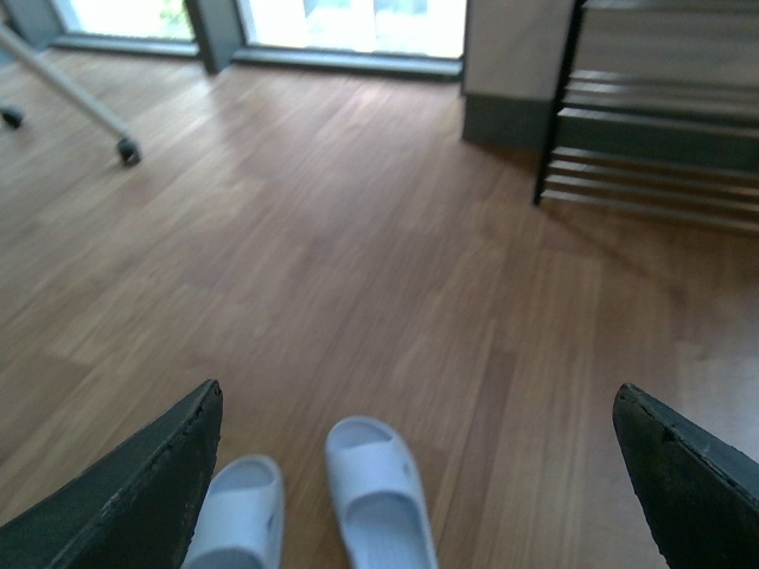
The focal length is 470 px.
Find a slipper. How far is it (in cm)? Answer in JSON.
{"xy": [375, 483], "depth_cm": 50.3}
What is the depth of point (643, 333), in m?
0.71
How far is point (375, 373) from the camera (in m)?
0.68
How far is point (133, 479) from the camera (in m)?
0.07
